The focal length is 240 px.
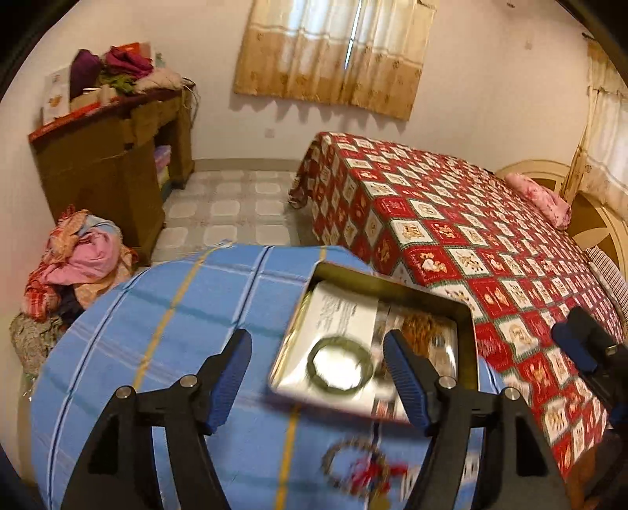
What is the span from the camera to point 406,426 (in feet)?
0.631

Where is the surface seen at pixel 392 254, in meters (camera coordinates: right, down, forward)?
(0.161, -0.034, 0.495)

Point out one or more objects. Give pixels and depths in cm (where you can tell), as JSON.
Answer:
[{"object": "red tassel", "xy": [359, 467], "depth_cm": 16.0}, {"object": "blue checked cloth", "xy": [165, 314], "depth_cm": 23.0}, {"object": "green jade bracelet", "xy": [340, 366]}, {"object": "shallow metal tin", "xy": [469, 326], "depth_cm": 23.7}, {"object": "red patterned cover", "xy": [451, 220], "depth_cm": 54.2}]

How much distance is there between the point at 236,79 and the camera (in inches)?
51.55

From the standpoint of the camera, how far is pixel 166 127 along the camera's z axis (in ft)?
3.707

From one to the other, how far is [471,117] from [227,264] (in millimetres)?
2744

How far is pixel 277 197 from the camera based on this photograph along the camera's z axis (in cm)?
164.4

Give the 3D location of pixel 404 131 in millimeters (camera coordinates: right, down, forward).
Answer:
(827, -1306, 1887)

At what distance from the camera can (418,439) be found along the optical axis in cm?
18.2

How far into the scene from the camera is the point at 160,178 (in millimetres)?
1206

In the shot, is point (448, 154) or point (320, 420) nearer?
point (320, 420)

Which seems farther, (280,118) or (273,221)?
(280,118)

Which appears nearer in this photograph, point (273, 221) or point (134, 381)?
point (134, 381)

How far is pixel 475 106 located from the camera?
164.8cm

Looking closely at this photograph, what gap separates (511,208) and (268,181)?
170.0 centimetres

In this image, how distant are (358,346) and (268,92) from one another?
1910 mm

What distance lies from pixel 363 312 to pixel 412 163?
0.893 meters

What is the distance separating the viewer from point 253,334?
24.3 centimetres
